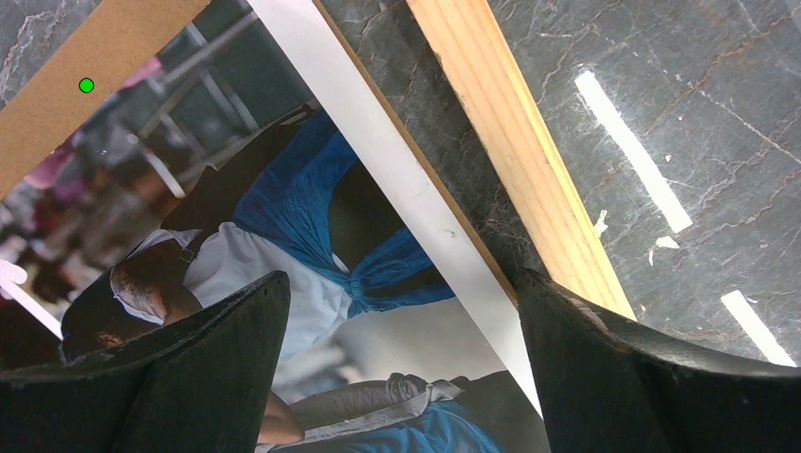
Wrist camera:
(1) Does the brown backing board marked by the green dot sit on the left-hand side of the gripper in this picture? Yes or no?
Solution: Yes.
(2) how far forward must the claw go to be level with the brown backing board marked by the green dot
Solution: 1.9 in.
